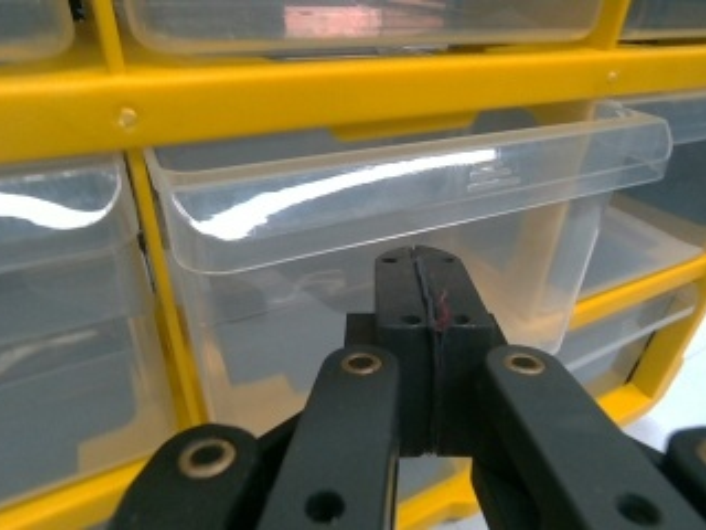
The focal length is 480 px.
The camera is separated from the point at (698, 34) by 14 centimeters.
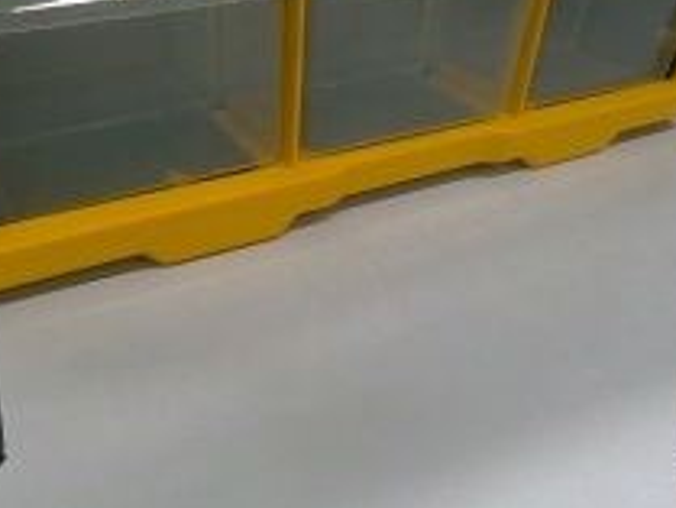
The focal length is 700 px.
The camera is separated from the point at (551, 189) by 34 centimeters.
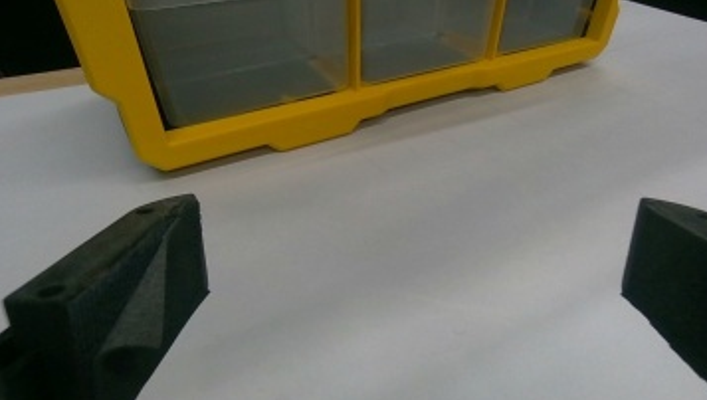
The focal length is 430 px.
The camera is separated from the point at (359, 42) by 26 centimeters.
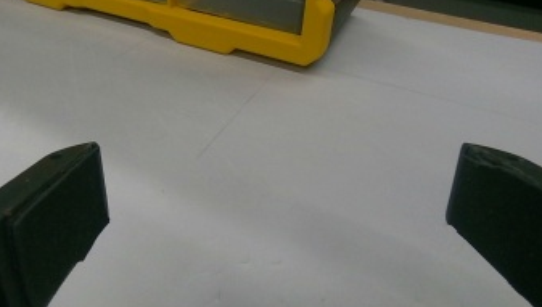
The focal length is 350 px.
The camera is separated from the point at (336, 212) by 18 centimeters.
